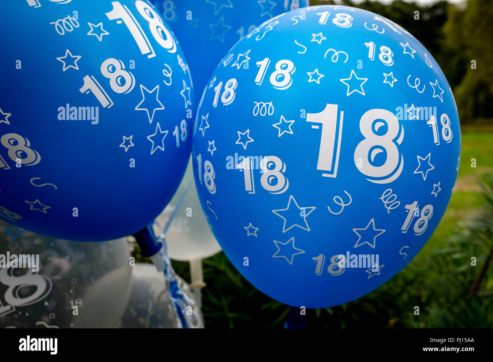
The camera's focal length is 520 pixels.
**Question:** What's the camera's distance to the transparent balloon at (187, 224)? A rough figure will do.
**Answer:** ~701 mm

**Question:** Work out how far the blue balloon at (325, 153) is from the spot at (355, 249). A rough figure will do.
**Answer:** ~97 mm

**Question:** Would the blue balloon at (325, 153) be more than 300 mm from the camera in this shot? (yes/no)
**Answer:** yes

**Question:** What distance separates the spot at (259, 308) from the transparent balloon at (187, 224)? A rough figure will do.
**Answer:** ~298 mm

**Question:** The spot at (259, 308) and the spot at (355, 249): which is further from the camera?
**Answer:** the spot at (259, 308)

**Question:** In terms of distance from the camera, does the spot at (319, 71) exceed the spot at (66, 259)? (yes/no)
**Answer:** no

